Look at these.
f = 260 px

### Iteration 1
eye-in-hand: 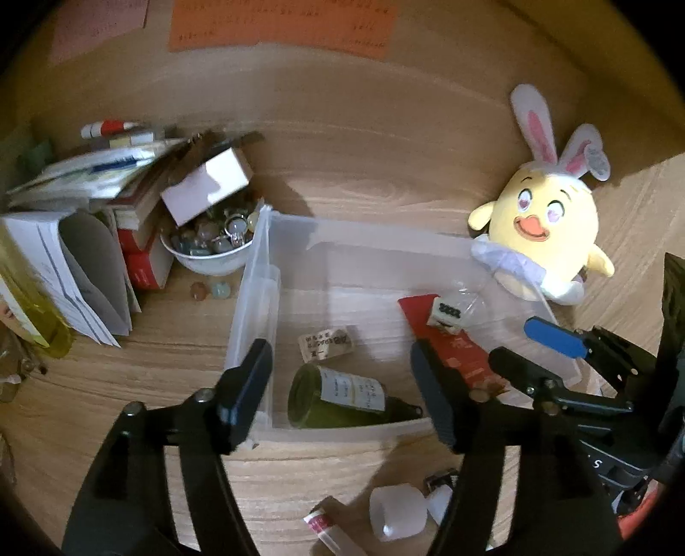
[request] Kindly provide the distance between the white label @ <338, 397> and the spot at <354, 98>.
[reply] Approximately 258 mm

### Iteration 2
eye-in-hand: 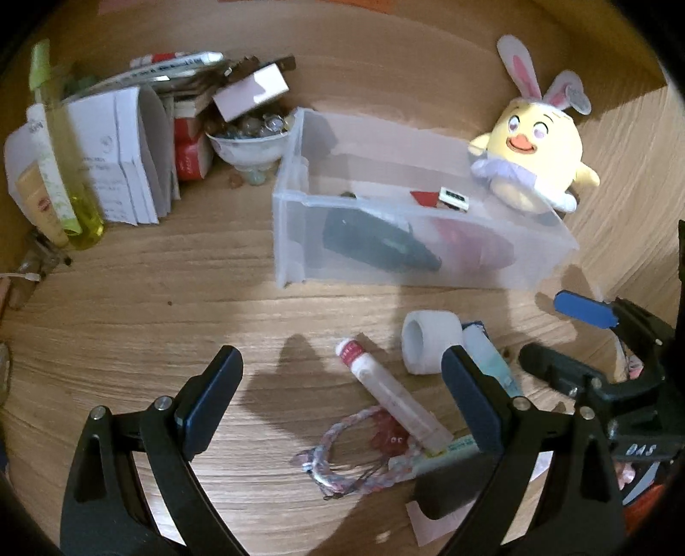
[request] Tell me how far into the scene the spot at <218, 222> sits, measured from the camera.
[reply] Approximately 214 mm
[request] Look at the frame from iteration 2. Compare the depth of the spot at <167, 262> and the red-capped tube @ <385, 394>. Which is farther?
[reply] The spot at <167, 262>
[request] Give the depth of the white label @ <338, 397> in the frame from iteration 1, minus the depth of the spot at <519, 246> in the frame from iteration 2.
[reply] -26 mm
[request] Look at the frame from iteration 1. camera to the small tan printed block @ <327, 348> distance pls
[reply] Approximately 195 mm
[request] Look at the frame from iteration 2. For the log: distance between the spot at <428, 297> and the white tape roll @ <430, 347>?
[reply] Approximately 71 mm
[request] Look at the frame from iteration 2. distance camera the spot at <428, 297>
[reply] Approximately 198 mm
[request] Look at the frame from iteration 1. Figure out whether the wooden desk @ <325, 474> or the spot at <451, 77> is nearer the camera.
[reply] The wooden desk @ <325, 474>
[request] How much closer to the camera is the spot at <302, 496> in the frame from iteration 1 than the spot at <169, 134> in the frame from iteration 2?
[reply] 48 mm
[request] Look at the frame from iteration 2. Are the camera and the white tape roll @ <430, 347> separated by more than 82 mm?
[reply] Yes
